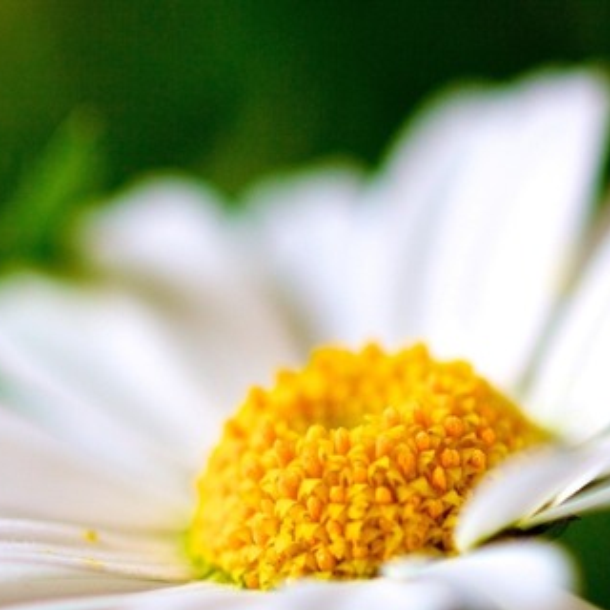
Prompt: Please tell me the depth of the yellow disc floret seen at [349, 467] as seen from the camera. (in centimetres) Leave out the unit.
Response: 8.3

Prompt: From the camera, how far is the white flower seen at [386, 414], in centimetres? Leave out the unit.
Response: 8.5

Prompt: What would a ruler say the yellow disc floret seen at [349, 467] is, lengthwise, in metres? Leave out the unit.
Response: 0.013

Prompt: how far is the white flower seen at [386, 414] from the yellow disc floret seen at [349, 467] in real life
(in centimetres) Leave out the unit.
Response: 0.3

